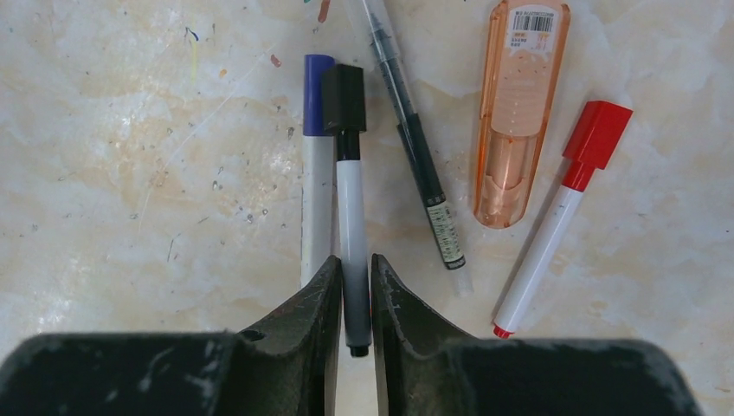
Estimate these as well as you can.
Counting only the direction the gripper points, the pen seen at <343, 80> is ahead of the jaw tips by 33 millimetres.
